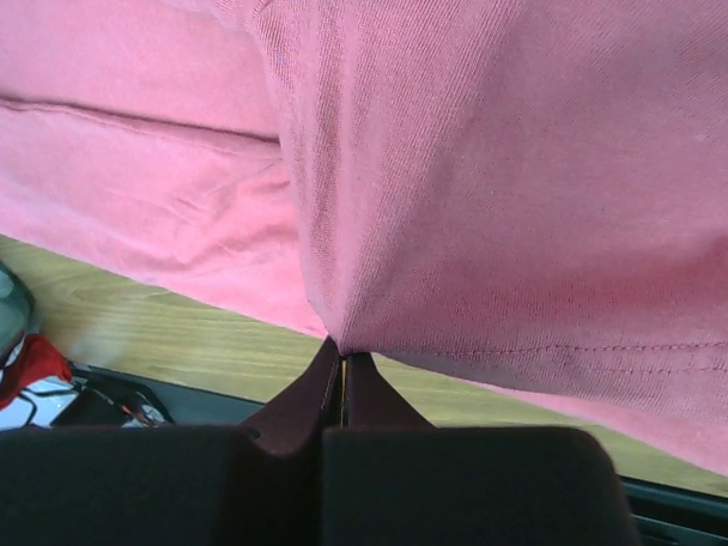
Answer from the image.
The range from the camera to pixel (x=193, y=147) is 0.202 metres.
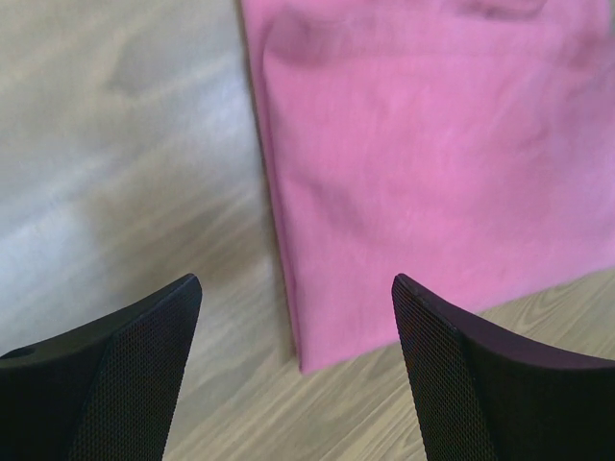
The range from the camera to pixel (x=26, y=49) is 0.148 metres.
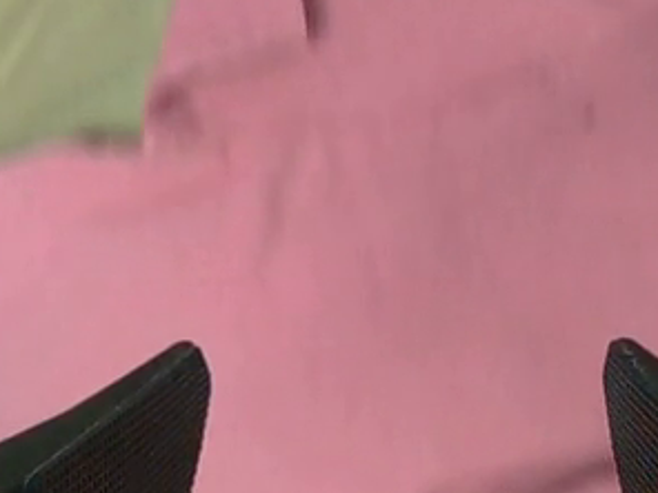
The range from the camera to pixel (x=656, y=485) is 0.114 metres.
